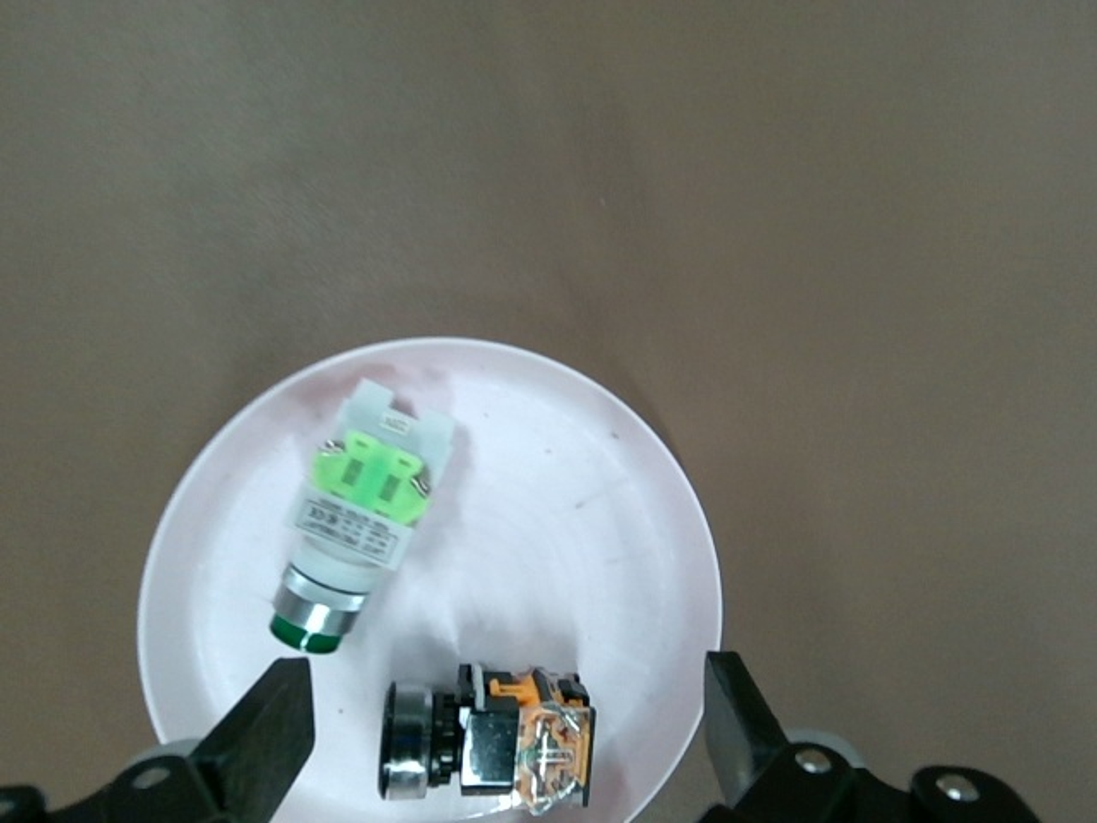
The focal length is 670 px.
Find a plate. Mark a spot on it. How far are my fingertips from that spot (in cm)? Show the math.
Where the fingertips would meet: pixel (512, 670), depth: about 16.4 cm
Plate: pixel (561, 552), depth: about 23.3 cm
Ahead = object depth - fingertip depth = 23.3 - 16.4 = 6.9 cm
Right of the fingertips: about 1.3 cm
Down from the fingertips: about -1.5 cm
Distance = sqrt(ahead^2 + right^2 + down^2) = sqrt(6.9^2 + 1.3^2 + (-1.5)^2) = 7.2 cm
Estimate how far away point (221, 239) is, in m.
0.217
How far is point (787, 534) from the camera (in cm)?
24.3
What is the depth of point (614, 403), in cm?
21.9
